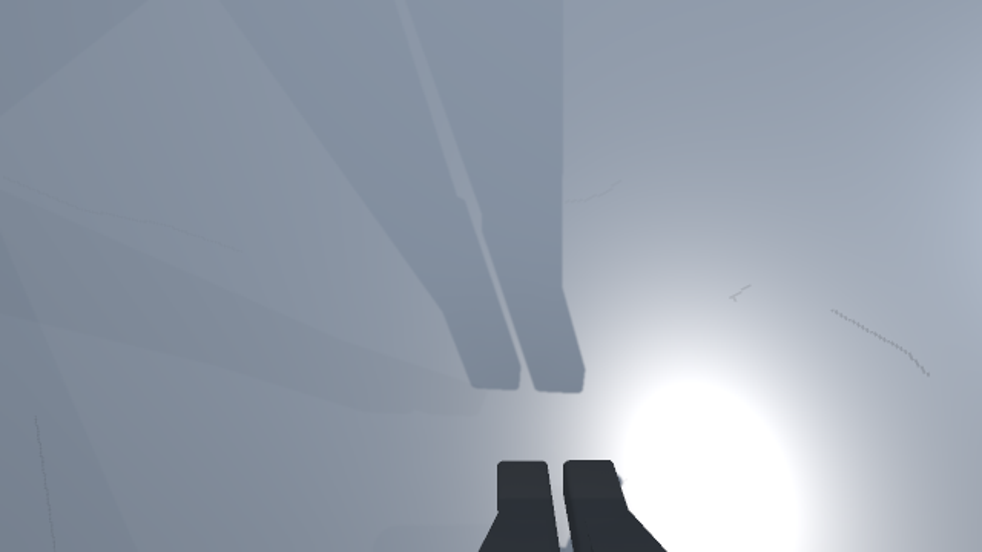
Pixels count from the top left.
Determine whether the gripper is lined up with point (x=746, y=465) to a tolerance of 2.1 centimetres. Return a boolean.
False

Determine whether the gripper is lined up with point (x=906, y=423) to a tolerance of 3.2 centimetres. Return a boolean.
False

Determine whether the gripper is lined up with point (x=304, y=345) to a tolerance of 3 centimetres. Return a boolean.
False

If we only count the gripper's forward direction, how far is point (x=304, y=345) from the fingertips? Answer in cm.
~1.3 centimetres.

